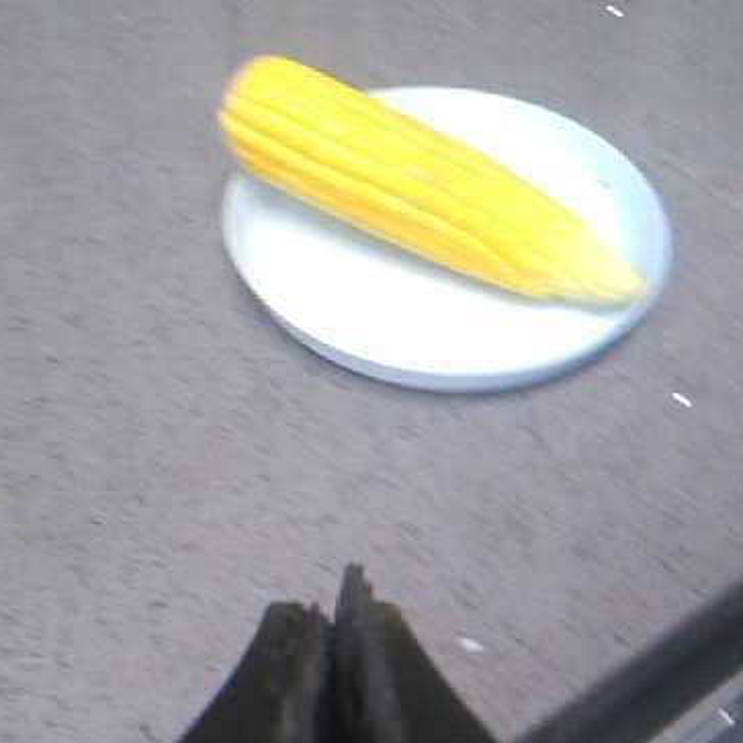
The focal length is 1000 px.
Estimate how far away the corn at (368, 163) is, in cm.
40.6
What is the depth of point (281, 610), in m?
0.117
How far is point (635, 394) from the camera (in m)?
0.389
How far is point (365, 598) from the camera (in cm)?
12.0
